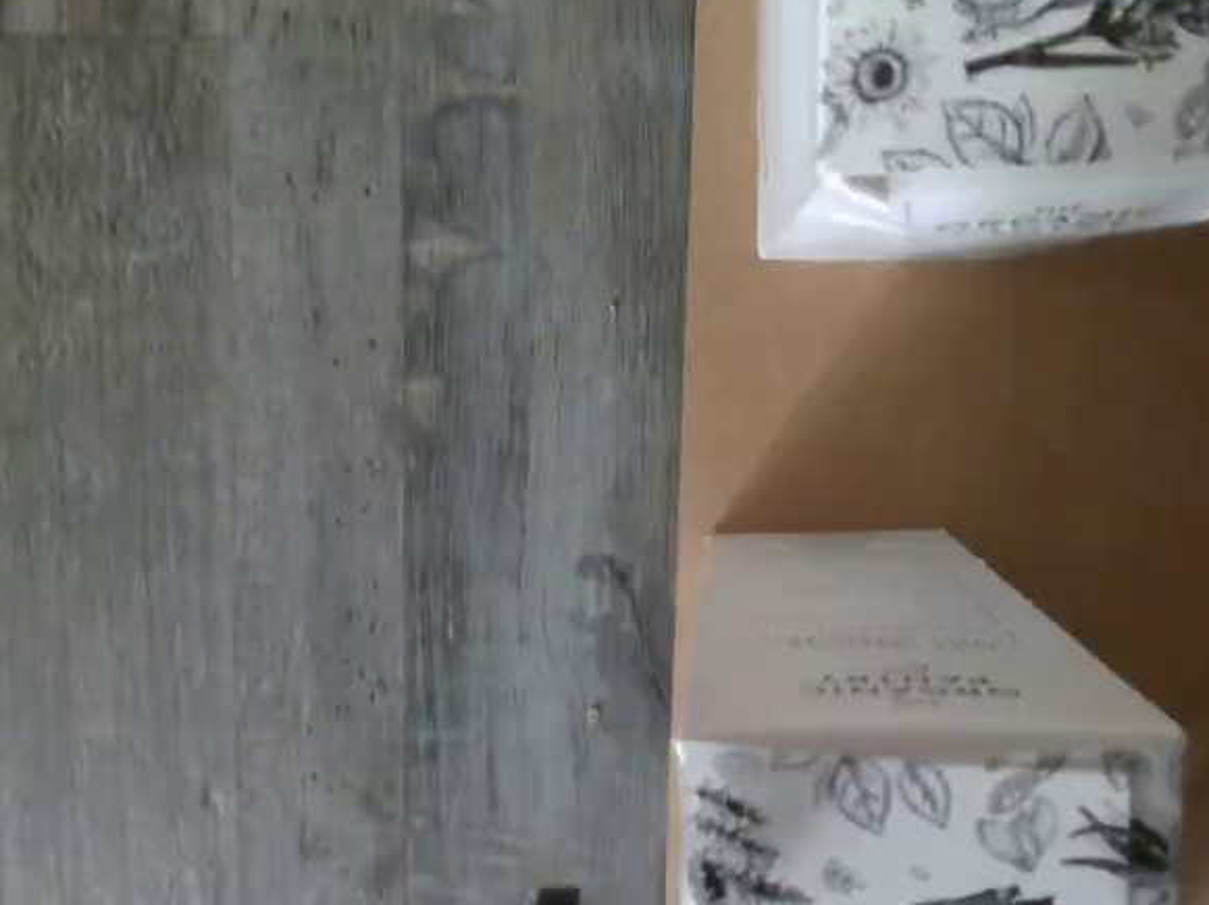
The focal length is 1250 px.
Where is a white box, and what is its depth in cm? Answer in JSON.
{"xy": [899, 737], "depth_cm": 15.7}
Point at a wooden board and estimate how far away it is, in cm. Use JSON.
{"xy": [1085, 410], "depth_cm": 33.7}
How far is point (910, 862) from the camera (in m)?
0.154
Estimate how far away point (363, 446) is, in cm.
41.0
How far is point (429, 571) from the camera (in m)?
0.414
